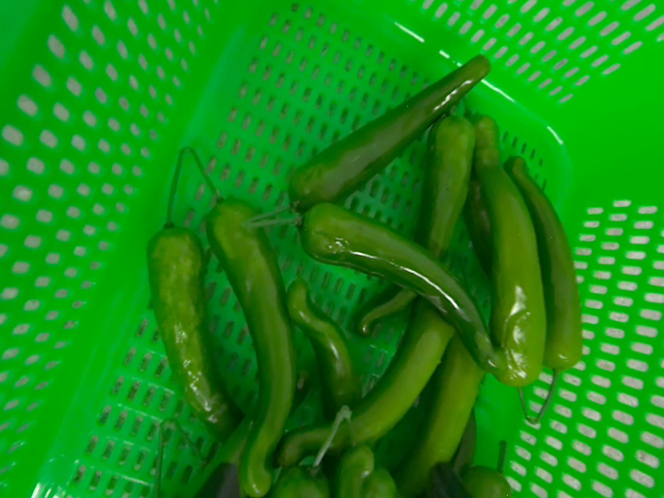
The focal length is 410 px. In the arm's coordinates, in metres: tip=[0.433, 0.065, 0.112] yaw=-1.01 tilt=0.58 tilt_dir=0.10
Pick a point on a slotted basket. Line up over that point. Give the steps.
Slotted basket: at (14, 129)
Where the gripper would land: (292, 403)
Gap right in the image ~ -0.073 m
Gap up in the image ~ 0.077 m
Image right, in the arm's axes = (cos(yaw), sin(yaw)) = (cos(-1.01), sin(-1.01)) = (0.532, -0.847)
Image up, in the arm's axes = (-sin(yaw), cos(yaw)) = (0.847, 0.532)
Move = gap right * image right + gap up * image up = -0.073 * (0.532, -0.847) + 0.077 * (0.847, 0.532) = (0.026, 0.103) m
New position = tip + move = (0.433, 0.065) + (0.026, 0.103) = (0.459, 0.168) m
Length of the move = sqrt(0.026**2 + 0.103**2) = 0.106 m
Already lined up (within 0.02 m)? 0.106 >= 0.02, so no
